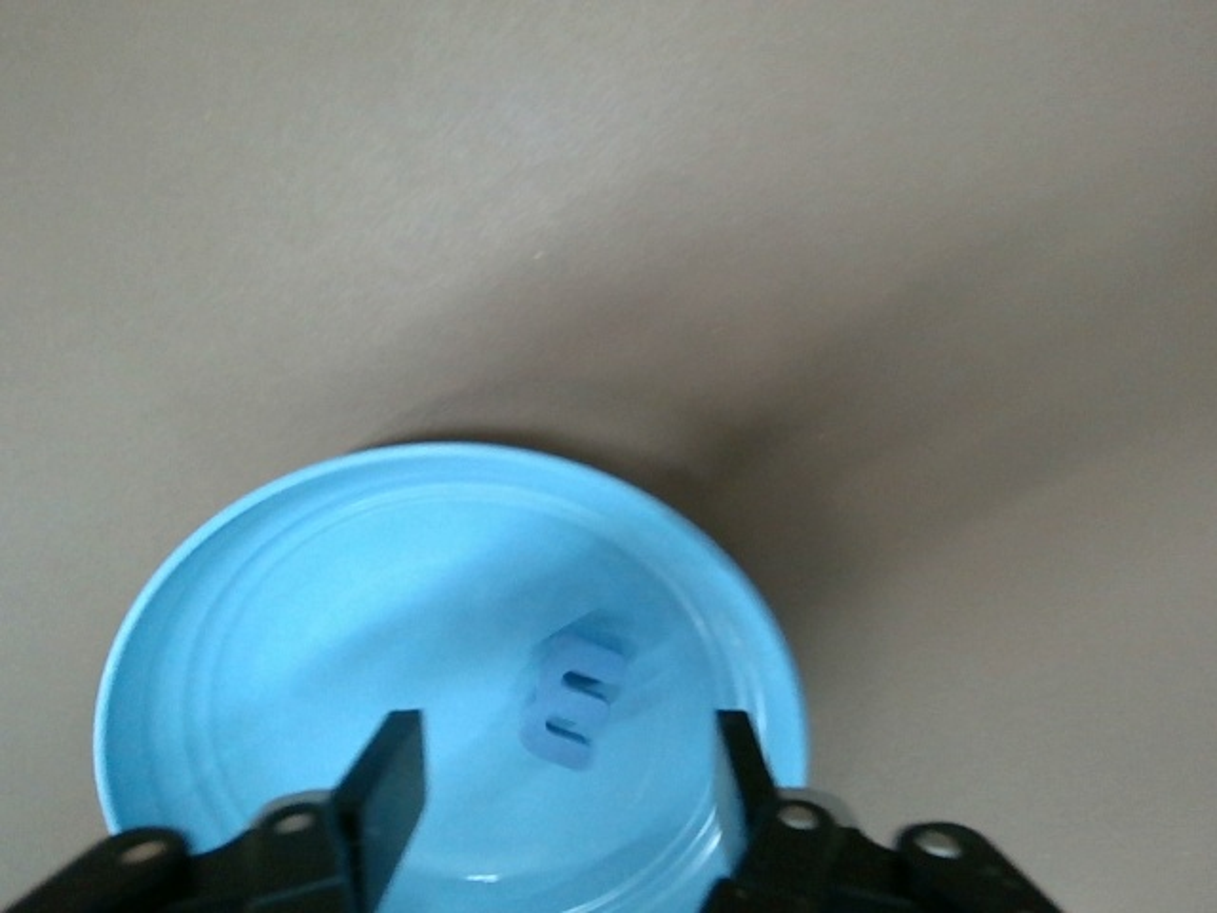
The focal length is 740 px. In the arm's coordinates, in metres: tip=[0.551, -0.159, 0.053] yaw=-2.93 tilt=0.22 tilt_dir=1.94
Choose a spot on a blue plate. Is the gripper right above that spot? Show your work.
Blue plate: at (504, 590)
Where the gripper would land: (572, 625)
Offset right in the image ≈ -0.019 m
Offset up in the image ≈ 0.012 m
Image right, in the arm's axes = (cos(yaw), sin(yaw)) = (cos(-2.93), sin(-2.93)) = (-0.978, -0.210)
Image up, in the arm's axes = (-sin(yaw), cos(yaw)) = (0.210, -0.978)
Move = offset right × image right + offset up × image up = -0.019 × (-0.978, -0.210) + 0.012 × (0.210, -0.978) = (0.021, -0.008) m
Goal = tip + move = (0.551, -0.159) + (0.021, -0.008) = (0.572, -0.167) m
Length of the move = √(0.021² + (-0.008)²) = 0.022 m
Lined up (within 0.02 m)? 0.022 ≥ 0.02, so no
